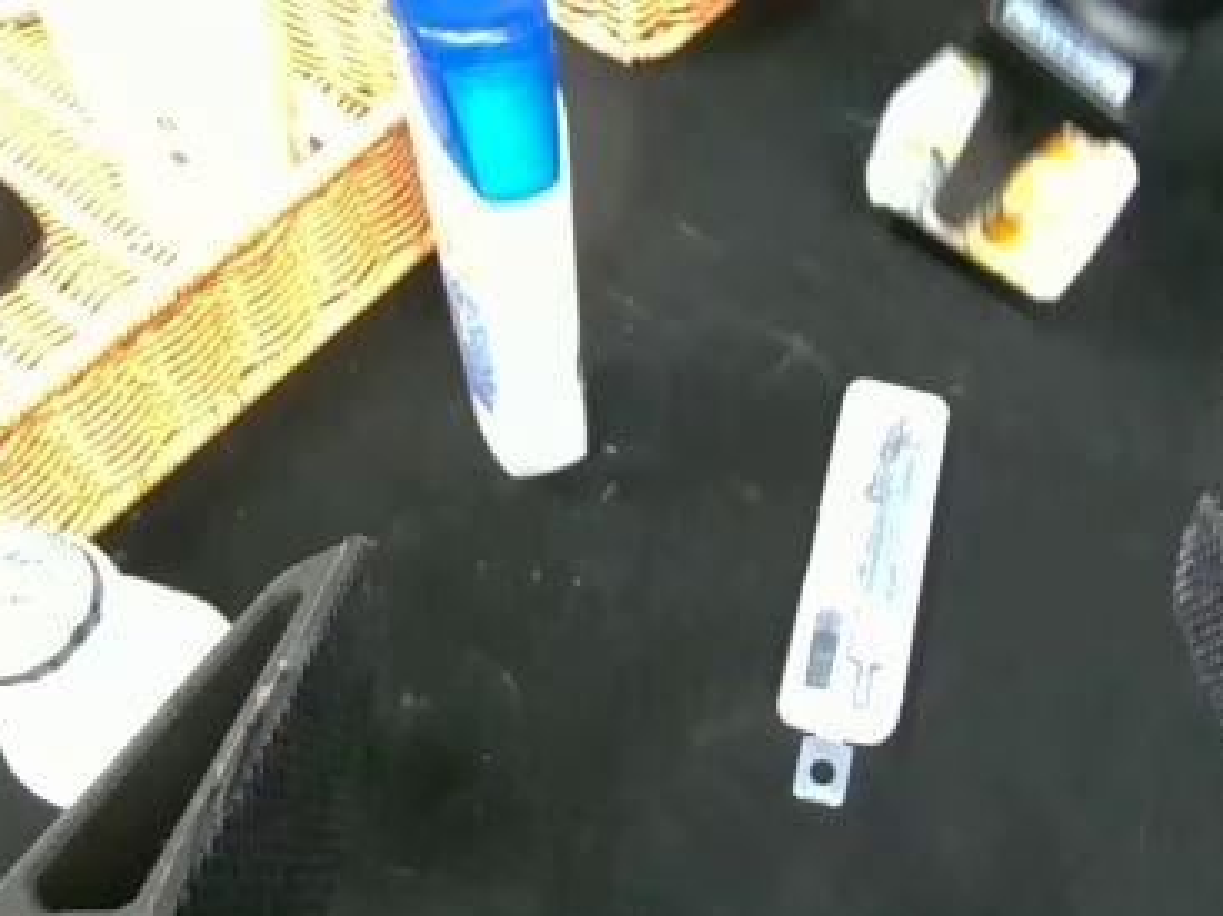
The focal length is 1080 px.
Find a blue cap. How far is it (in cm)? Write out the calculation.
Location: (481, 128)
Edges: (420, 102), (553, 94)
Size in the image = sqrt((553 - 420)^2 + (102 - 94)^2) = 133 px
True size: about 2.9 cm
Distance from the camera = focal length * true size / size in the image = 1080 * 2.9 / 133 = 23.5 cm
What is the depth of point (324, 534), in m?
0.349
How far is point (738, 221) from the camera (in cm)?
41.1
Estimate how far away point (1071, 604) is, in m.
0.348
